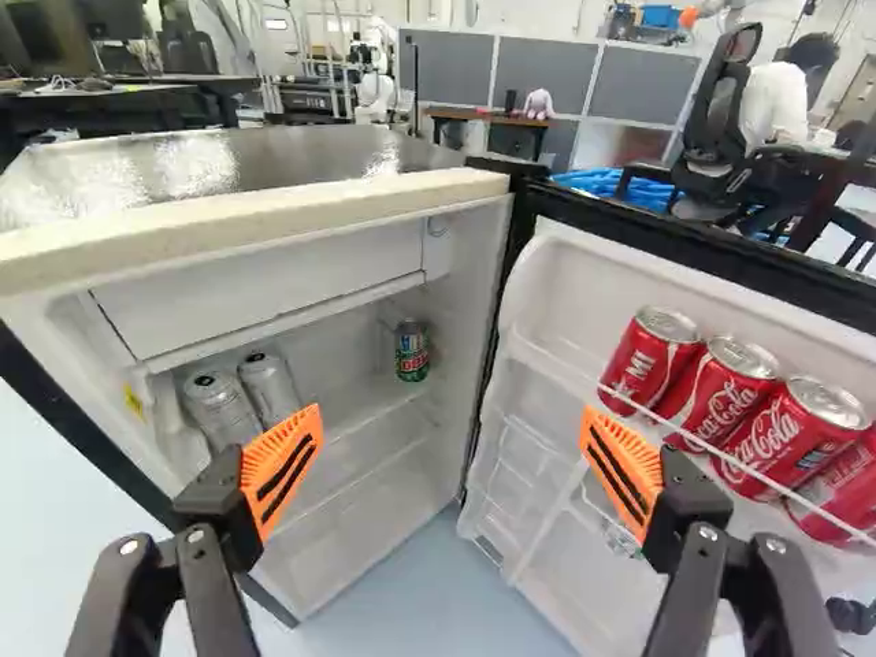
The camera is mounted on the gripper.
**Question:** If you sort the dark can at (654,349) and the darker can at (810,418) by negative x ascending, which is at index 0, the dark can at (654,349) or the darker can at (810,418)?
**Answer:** The darker can

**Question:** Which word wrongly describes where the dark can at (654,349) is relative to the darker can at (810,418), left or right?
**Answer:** Right

